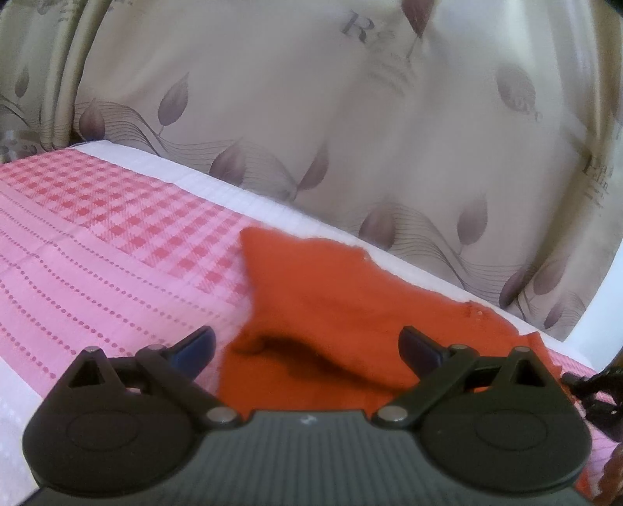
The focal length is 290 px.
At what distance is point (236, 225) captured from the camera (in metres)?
0.312

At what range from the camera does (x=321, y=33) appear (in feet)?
1.028

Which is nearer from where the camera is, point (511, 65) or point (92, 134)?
point (511, 65)

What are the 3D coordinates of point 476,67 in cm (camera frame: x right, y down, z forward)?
(23.6, -27.0, 29.6)

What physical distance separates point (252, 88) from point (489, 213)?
1.320ft

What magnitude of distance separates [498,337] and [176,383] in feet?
1.155

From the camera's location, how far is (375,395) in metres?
0.166

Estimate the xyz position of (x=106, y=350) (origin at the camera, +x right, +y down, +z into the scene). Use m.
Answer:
(-0.111, 0.051, 0.125)

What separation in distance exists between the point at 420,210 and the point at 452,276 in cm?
12.9

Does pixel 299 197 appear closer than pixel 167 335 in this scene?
No

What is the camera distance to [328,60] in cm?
33.1

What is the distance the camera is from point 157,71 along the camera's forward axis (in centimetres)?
34.7

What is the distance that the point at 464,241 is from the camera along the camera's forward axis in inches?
16.29

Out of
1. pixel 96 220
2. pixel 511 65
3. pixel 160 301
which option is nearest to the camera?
pixel 160 301

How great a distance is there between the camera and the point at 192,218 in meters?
0.287

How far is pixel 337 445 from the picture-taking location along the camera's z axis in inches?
1.92

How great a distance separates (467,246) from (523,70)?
0.308 m

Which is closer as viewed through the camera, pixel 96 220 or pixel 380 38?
pixel 96 220

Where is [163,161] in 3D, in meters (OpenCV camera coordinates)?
(-0.230, -0.152, 0.400)

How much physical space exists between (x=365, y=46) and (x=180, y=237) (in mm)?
337

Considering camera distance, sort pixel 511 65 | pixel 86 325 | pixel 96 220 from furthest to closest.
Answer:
pixel 511 65
pixel 96 220
pixel 86 325

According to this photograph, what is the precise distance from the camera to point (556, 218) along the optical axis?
36.2 cm

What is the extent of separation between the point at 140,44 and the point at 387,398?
1.813 ft
